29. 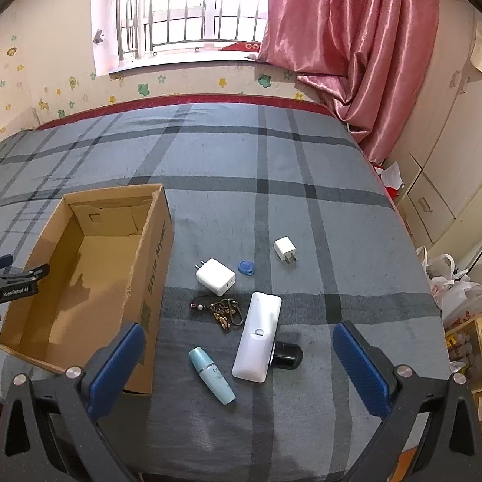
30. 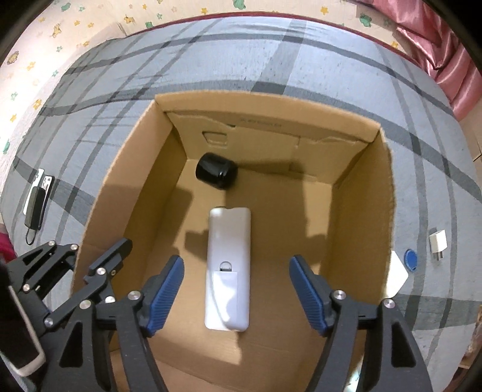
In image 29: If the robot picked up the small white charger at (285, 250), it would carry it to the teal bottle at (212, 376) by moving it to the left in the frame.
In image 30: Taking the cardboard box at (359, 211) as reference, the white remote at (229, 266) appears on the left side in the photo.
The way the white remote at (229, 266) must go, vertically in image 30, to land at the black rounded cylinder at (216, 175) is up.
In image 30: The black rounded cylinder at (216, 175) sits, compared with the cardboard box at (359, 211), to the left in the photo.
